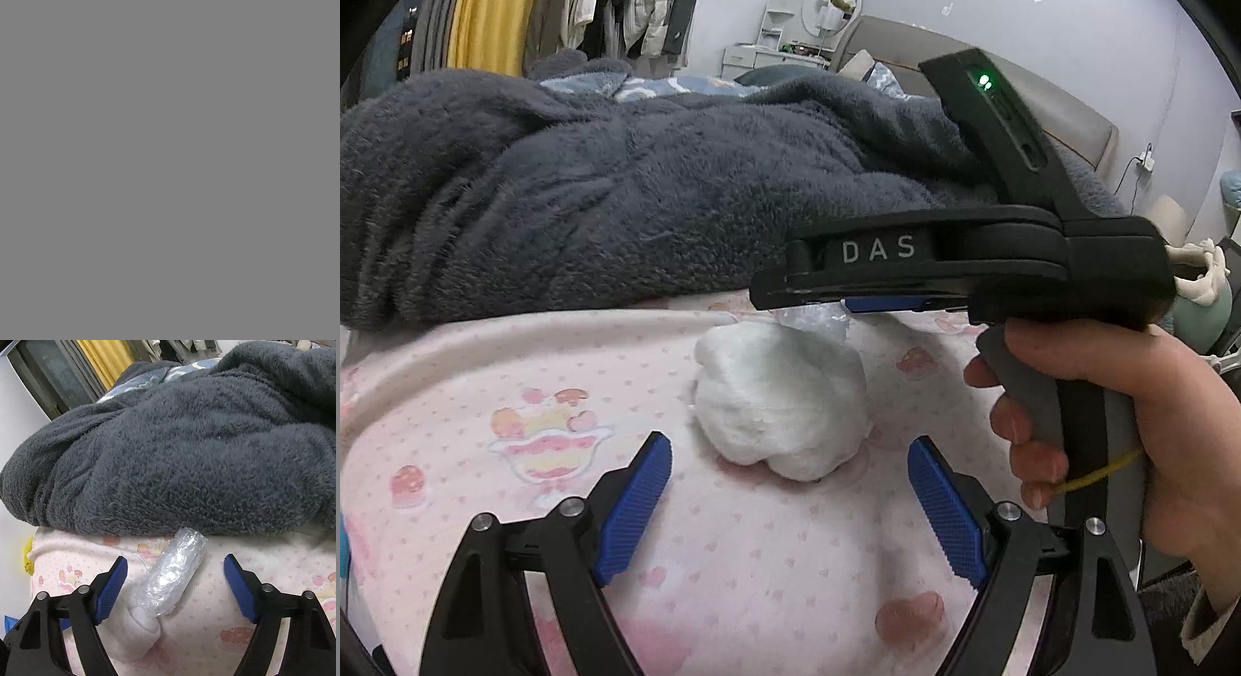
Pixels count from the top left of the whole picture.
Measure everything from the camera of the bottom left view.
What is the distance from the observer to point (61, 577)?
169 millimetres

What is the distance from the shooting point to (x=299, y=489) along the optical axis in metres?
0.07

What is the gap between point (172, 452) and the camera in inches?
4.02

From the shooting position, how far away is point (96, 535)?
175mm

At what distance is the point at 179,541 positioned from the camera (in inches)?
4.33

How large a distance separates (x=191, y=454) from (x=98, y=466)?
9.8 centimetres

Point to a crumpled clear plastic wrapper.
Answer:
(176, 572)

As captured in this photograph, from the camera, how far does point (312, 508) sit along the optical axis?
0.241 ft

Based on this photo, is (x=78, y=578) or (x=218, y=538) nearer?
(x=218, y=538)

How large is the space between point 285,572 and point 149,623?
11.0 centimetres

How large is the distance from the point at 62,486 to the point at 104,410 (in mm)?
178

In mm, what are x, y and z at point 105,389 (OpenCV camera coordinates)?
(-680, -1264, 1249)

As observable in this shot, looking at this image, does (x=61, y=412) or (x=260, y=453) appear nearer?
(x=260, y=453)

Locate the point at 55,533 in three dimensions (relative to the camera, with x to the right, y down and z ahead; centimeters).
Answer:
(-18.2, 3.8, 20.6)

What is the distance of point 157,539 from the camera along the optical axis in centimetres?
14.9

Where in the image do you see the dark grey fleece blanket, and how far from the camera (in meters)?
[189,443], 0.102 meters

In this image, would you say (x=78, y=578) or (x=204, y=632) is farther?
(x=78, y=578)

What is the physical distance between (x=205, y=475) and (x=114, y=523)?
9.2 cm

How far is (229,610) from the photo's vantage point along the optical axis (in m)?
0.09
